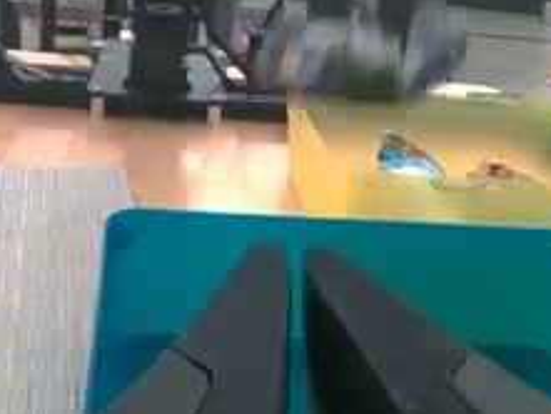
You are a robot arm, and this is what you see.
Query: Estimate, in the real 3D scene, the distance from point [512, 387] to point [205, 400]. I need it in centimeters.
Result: 2.6 centimeters
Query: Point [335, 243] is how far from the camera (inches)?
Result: 16.3 inches
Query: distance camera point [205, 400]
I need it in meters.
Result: 0.065 meters
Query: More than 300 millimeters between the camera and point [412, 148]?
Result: Yes
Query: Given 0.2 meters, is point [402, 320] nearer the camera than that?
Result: Yes
